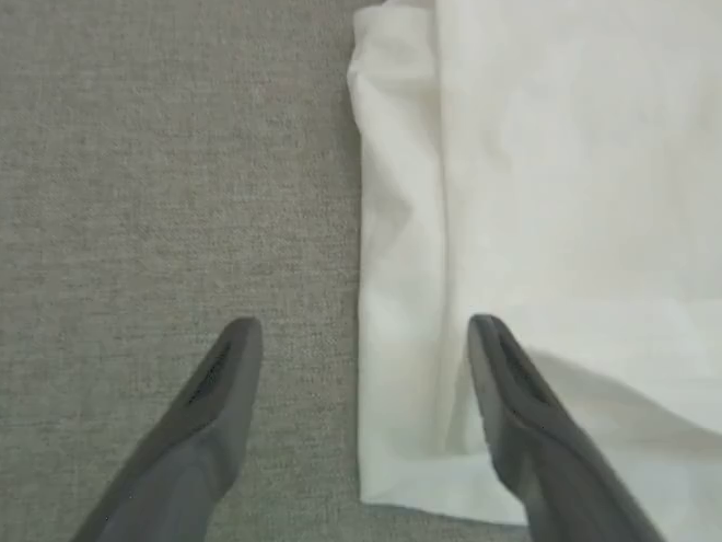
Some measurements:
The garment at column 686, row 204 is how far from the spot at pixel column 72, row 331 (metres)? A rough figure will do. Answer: 0.19
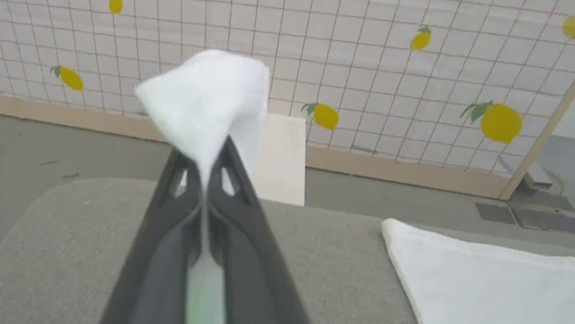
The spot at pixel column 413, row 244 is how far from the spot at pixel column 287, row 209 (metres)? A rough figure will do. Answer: 0.12
